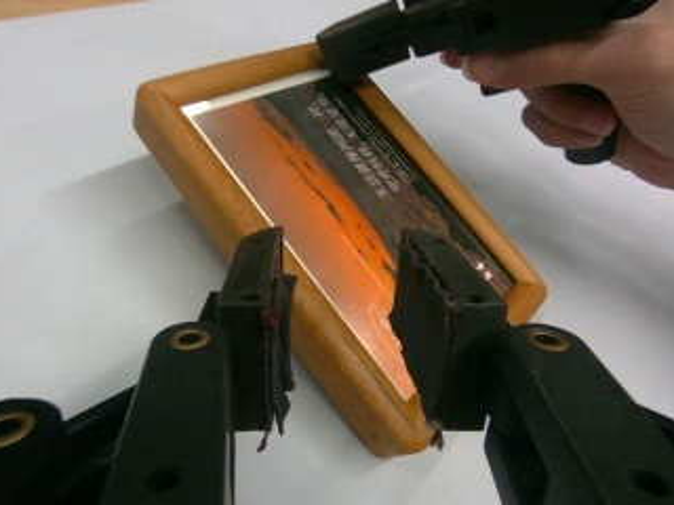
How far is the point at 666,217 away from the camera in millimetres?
342

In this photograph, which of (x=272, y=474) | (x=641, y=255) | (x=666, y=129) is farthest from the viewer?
(x=641, y=255)

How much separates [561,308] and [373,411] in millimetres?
143

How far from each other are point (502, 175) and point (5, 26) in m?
0.342

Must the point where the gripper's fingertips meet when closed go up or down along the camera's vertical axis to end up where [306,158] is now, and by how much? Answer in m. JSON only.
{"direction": "up", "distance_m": 0.043}

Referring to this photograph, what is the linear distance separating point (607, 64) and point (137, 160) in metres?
0.216

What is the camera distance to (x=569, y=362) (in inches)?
2.72

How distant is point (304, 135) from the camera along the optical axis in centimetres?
20.6

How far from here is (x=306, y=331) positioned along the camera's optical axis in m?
0.162

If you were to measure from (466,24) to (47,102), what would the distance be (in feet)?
0.722

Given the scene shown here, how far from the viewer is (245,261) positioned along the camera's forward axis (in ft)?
0.290

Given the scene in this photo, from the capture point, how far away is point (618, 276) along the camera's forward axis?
28.2 centimetres

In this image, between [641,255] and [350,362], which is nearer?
[350,362]

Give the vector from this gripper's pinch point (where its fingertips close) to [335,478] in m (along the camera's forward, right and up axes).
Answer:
(0.048, -0.001, -0.077)

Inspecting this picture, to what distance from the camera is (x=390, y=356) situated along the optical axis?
6.75 inches

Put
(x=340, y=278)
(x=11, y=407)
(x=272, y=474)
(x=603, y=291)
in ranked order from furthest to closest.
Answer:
(x=603, y=291) > (x=340, y=278) > (x=272, y=474) > (x=11, y=407)

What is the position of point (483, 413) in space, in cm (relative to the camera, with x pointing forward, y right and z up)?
(8.4, 2.6, -2.9)

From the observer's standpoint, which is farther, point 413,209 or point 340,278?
point 413,209

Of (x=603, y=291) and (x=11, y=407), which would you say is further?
(x=603, y=291)

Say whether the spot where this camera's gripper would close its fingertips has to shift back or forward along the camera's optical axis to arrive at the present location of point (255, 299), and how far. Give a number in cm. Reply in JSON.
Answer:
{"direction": "back", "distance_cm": 3.6}

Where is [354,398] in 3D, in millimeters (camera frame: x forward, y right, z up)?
(160, 6, -51)

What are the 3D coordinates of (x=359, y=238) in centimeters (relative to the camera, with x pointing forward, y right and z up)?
(19.2, 0.9, 0.6)

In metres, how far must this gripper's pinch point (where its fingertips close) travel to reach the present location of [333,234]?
0.076

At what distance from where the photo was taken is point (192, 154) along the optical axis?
0.169m

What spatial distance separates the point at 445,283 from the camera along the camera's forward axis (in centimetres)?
8.4

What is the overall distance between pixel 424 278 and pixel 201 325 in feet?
0.142

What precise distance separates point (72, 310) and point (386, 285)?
0.407 ft
